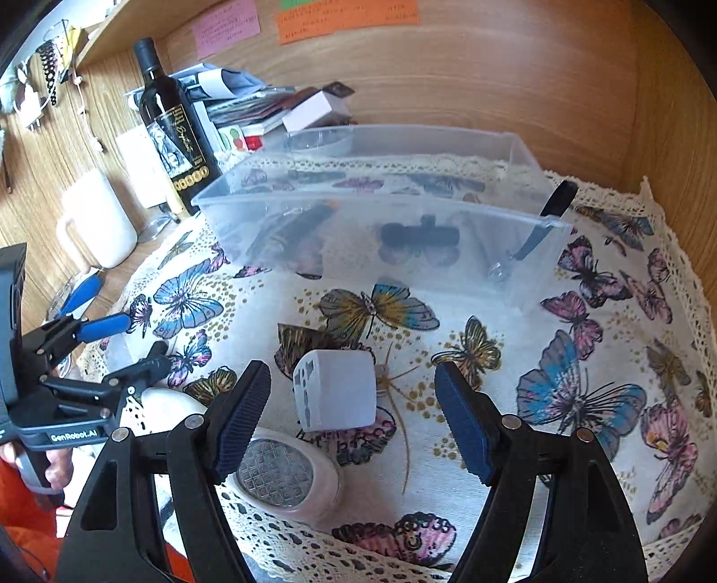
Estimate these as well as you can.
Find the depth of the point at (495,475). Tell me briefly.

56 mm from the camera.

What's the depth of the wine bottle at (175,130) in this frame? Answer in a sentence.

I'd estimate 246 mm.

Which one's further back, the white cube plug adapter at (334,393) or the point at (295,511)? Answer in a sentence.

The white cube plug adapter at (334,393) is deeper.

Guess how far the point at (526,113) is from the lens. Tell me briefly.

Around 253 mm.

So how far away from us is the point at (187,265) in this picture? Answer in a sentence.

That's 251 mm.

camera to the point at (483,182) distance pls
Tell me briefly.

Roughly 273 mm from the viewpoint.

